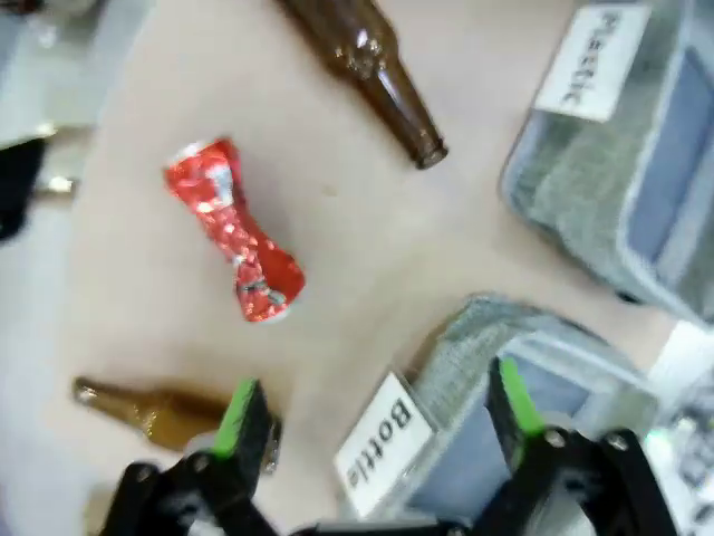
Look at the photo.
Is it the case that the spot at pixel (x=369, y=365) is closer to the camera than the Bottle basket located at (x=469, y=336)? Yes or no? No.
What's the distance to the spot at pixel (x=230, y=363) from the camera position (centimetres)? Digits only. 32.0
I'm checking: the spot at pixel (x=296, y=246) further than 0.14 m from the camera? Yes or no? Yes.
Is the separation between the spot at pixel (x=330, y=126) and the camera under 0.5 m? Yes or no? Yes.
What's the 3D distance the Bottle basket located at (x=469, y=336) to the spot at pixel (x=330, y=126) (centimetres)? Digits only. 18.2
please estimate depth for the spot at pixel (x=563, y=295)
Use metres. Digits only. 0.329
